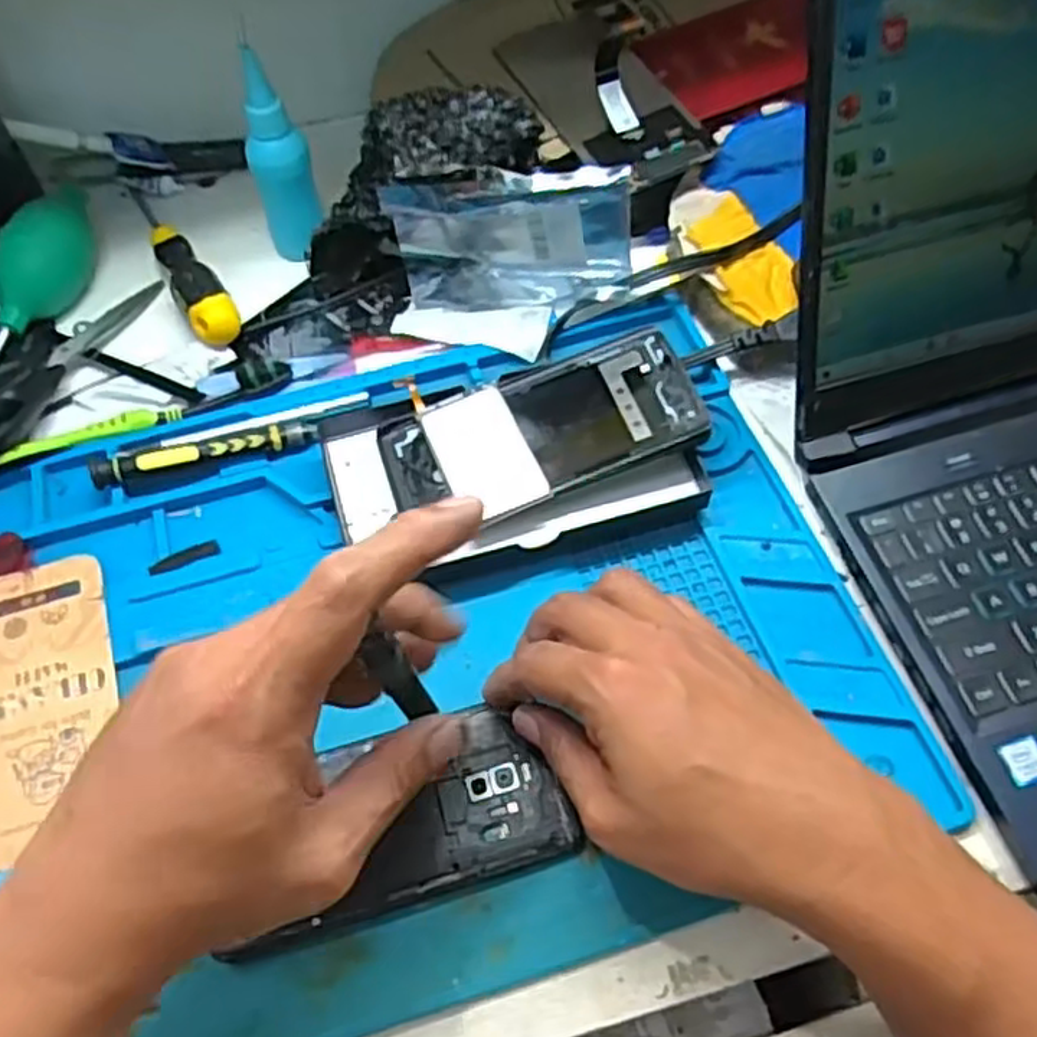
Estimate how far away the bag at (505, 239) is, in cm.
48.7
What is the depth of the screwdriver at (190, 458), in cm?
46.9
